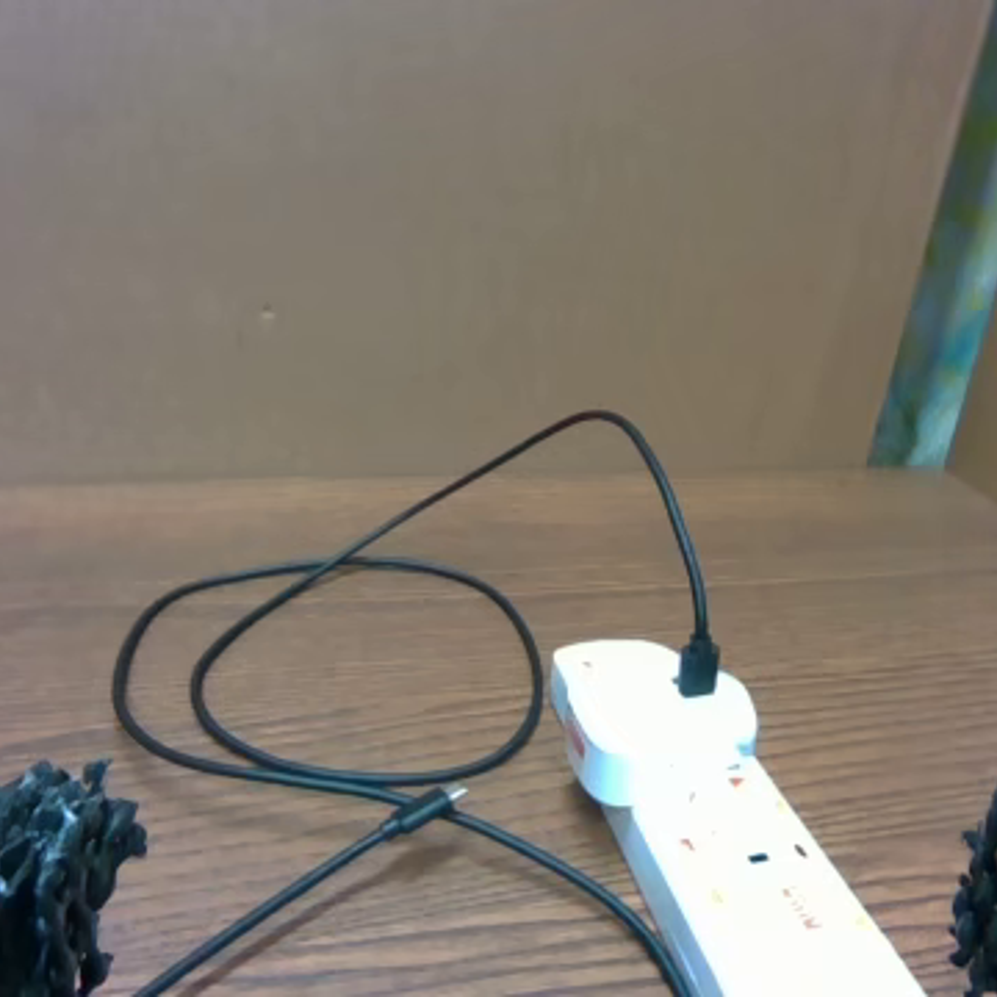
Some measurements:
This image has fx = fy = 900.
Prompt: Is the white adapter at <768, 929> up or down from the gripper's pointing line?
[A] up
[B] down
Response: B

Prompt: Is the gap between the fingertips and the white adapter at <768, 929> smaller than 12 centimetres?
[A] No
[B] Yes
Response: A

